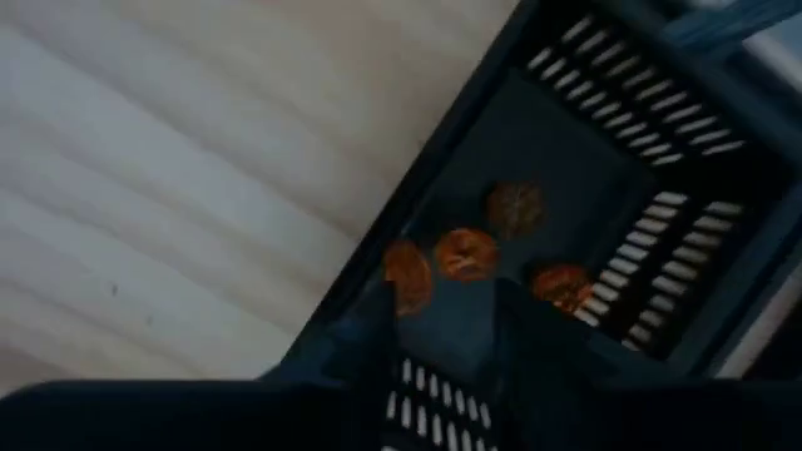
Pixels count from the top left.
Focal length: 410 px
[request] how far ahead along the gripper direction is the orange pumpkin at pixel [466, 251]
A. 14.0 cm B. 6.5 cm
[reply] B
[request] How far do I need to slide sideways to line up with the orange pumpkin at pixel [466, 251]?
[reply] right: 1.6 cm
